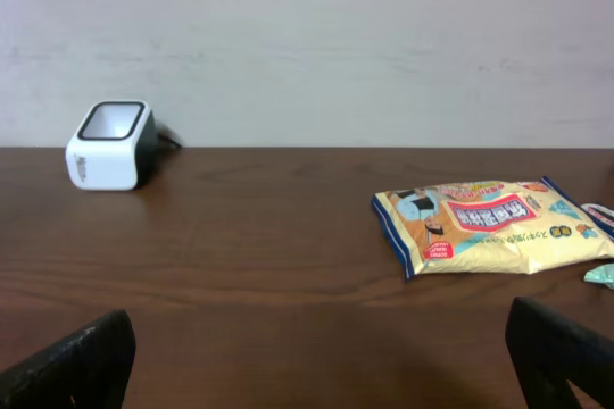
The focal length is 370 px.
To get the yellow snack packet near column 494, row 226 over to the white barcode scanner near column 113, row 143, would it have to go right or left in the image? left
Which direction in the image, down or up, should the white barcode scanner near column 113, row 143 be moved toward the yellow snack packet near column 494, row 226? down
